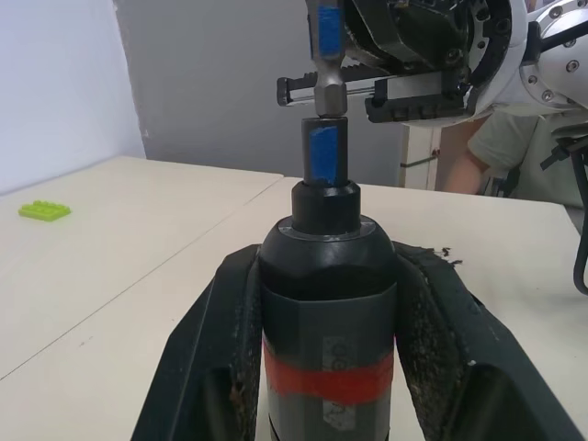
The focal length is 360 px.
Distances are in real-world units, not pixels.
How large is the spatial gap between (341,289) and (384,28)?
0.206ft

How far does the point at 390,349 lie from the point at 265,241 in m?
0.039

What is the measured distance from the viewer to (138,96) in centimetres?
77.2

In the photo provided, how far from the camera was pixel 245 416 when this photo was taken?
6.4 centimetres

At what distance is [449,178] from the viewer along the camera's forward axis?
825 millimetres

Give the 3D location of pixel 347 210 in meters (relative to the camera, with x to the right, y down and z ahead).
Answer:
(0.012, -0.003, 0.079)

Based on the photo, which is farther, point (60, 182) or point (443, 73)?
point (60, 182)

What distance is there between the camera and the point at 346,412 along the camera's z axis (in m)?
0.083

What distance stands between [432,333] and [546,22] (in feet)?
0.631

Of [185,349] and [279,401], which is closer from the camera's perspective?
[185,349]

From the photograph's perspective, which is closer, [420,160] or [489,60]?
[489,60]

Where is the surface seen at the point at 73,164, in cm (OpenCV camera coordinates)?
(-42.8, -11.5, 68.9)

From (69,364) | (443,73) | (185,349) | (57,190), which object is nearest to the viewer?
(185,349)

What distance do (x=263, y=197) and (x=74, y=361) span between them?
0.318 metres

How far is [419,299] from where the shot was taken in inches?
2.85

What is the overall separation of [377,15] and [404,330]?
0.238ft

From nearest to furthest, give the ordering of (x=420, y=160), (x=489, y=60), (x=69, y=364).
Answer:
(x=489, y=60), (x=69, y=364), (x=420, y=160)

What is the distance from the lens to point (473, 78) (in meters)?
0.169

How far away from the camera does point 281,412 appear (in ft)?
0.294

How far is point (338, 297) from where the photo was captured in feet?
0.246

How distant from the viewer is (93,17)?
67.4 centimetres

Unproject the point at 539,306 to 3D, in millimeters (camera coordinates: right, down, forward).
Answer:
(196, 66, 286)

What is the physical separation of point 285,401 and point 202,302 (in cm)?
3.6
